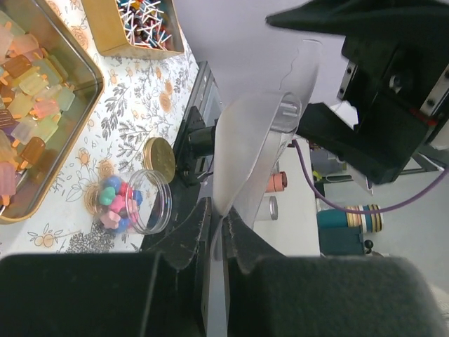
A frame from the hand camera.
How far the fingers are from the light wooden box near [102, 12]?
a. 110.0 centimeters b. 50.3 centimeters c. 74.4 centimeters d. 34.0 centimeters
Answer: d
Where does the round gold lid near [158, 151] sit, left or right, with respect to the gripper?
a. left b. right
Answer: a
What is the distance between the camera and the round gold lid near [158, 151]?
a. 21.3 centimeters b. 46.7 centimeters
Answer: b
